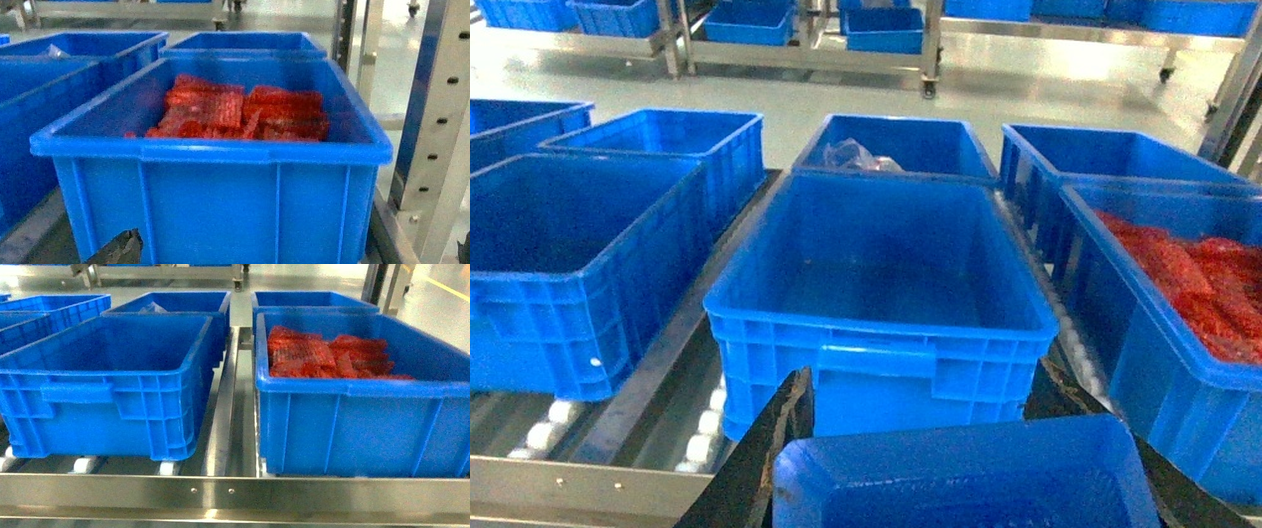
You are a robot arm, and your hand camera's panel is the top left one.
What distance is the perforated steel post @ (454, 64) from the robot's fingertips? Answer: Roughly 0.394 metres.
